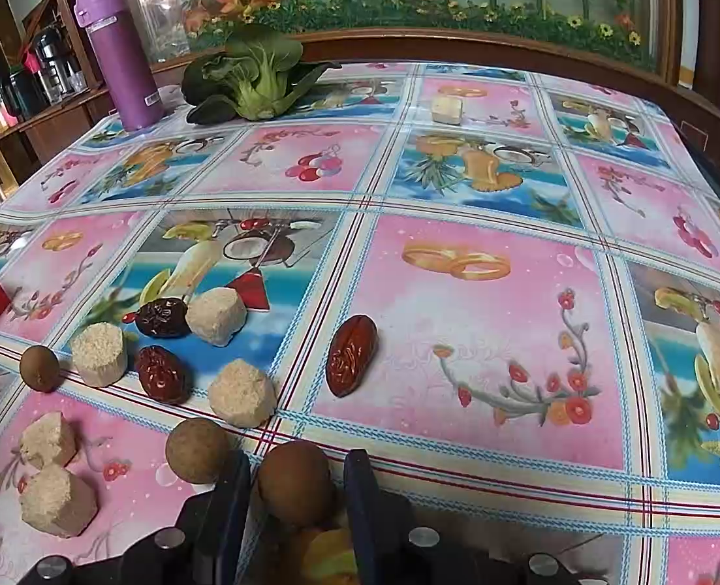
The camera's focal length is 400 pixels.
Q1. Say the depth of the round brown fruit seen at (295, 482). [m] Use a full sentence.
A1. The estimated depth of the round brown fruit seen at (295, 482) from the camera is 0.101 metres.

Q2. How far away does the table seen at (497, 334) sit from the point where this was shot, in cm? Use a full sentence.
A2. From the viewpoint of this photo, the table seen at (497, 334) is 16.0 centimetres away.

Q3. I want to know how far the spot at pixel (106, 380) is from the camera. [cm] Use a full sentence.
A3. Relative to the camera, the spot at pixel (106, 380) sits at a depth of 14.6 centimetres.

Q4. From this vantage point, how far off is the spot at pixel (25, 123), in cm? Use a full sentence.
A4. Along the camera's viewing axis, the spot at pixel (25, 123) is 112.0 centimetres out.

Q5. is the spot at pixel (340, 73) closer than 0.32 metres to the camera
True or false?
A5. False.

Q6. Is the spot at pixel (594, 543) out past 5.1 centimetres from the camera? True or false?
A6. True.

